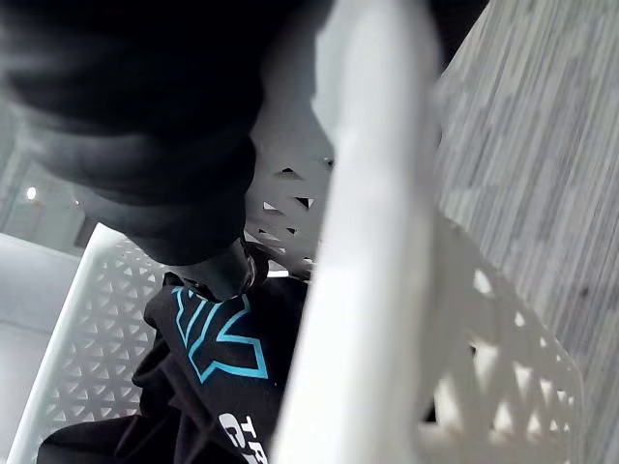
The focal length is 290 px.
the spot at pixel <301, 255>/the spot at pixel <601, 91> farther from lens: The spot at pixel <601, 91>
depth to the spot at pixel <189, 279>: 9.2 cm
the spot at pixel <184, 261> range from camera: 7.9 cm
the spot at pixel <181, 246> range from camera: 7.2 cm
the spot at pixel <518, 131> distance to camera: 78.8 cm
